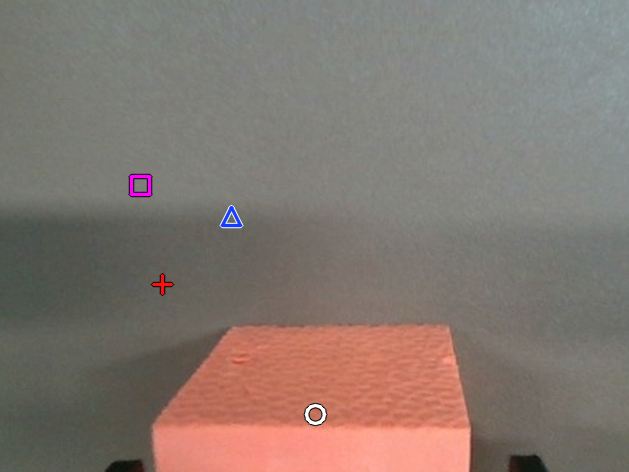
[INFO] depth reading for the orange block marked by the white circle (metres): 0.117
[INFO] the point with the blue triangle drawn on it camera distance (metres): 0.170
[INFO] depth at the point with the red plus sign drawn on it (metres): 0.176
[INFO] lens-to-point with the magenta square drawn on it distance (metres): 0.173
